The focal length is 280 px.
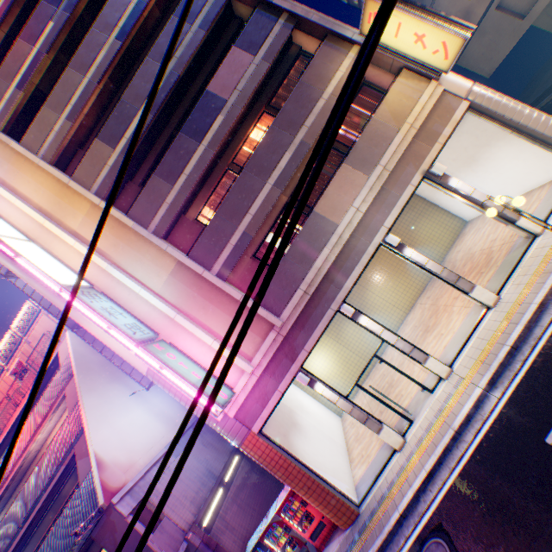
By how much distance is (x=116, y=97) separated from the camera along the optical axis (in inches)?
518

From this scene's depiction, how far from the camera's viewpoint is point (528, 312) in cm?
764

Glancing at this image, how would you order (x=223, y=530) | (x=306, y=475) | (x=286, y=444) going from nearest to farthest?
(x=306, y=475) < (x=286, y=444) < (x=223, y=530)

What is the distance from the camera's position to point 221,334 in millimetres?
10398

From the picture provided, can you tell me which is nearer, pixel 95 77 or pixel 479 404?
pixel 479 404

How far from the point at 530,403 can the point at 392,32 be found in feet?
37.3

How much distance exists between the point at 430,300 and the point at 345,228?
7820 millimetres

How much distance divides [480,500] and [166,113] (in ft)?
54.5

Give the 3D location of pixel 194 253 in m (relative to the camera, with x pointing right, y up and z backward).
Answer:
(-3.13, 0.88, -10.60)

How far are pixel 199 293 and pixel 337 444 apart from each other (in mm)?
9657

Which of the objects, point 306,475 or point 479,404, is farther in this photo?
point 306,475

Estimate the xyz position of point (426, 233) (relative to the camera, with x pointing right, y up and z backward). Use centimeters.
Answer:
(913, 259, -1673)

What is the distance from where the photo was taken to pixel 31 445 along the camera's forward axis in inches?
582

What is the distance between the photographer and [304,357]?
32.6 feet

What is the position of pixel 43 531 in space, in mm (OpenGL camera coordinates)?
(-11152, -12270, -13242)

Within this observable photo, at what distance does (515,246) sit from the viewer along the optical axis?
33.4 feet

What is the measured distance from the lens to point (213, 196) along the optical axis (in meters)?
12.4

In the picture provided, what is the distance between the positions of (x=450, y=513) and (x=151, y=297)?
10845mm

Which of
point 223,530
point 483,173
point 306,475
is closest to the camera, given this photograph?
point 306,475

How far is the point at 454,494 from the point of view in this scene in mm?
6652

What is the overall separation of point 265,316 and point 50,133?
40.2 ft

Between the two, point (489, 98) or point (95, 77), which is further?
point (95, 77)

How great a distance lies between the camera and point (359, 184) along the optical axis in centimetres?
990
